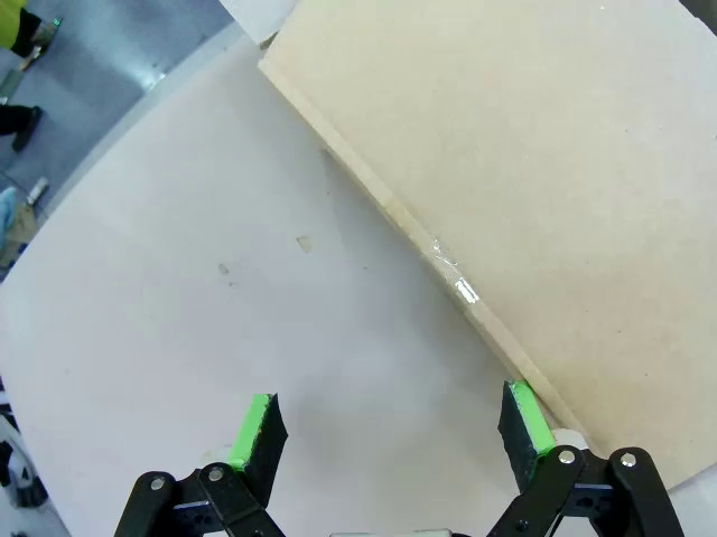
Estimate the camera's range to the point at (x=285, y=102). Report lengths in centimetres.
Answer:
27.8
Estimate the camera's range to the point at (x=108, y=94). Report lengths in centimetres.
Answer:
133.1
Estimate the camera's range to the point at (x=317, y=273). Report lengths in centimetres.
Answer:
25.6
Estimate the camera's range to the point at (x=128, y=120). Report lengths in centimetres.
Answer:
128.0
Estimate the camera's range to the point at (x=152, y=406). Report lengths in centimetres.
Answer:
27.0
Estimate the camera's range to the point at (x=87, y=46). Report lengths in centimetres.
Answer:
141.6
